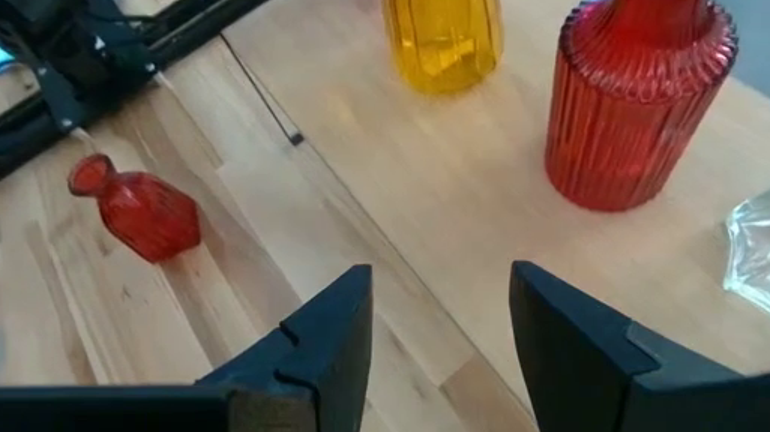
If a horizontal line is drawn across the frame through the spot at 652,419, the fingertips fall above it.
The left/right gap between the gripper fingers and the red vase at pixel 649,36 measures 7.2 cm to the right.
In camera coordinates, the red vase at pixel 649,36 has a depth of 15.8 cm.
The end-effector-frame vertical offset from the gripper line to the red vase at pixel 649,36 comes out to 5.0 cm up.
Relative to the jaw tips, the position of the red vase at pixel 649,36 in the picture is higher.
